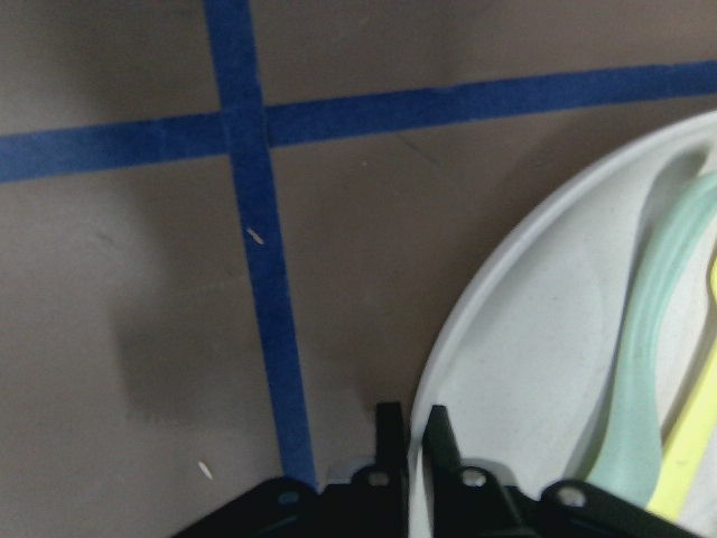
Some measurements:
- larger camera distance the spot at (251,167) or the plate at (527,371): The plate at (527,371)
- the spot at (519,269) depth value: 0.163 m
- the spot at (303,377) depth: 0.159 m
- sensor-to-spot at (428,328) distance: 0.167 m
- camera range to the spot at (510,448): 0.186 m
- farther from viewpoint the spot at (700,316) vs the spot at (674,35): The spot at (700,316)
